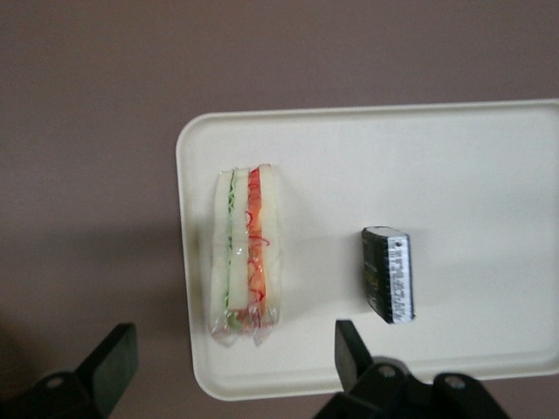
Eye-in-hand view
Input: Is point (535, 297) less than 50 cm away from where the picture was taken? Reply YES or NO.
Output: YES
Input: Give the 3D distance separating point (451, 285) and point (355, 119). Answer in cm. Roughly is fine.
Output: 19 cm
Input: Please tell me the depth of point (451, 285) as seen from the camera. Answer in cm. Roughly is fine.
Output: 33 cm
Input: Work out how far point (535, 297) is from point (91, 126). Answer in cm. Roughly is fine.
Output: 46 cm
